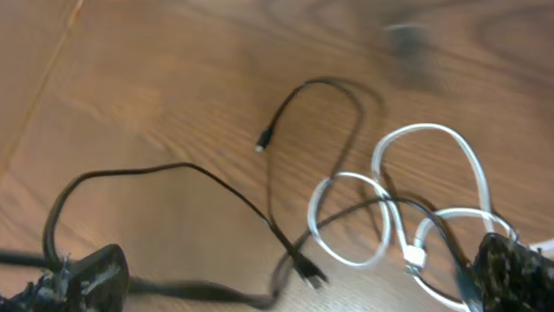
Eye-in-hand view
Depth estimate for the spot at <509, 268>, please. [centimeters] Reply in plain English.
Along the camera's viewing axis, the spot at <509, 268> is 7.8 cm out.
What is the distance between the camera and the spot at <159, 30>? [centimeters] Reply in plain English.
The camera sees the spot at <159, 30> at a depth of 61.0 cm.
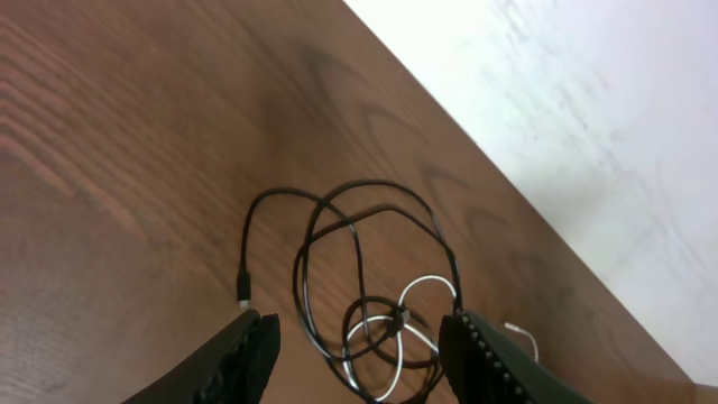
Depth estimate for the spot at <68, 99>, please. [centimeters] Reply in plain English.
Along the camera's viewing axis, the spot at <68, 99> is 27.7 cm out.
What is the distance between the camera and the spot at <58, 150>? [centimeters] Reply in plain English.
The camera sees the spot at <58, 150> at a depth of 26.8 cm.
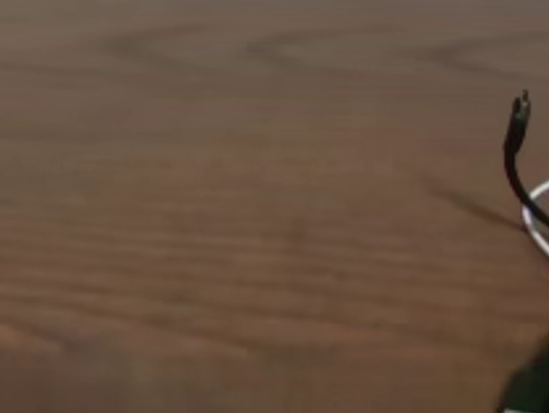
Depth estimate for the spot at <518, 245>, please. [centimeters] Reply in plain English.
Along the camera's viewing axis, the spot at <518, 245> is 39.8 cm out.
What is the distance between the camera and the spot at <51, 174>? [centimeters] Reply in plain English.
The camera sees the spot at <51, 174> at a depth of 40.5 cm.
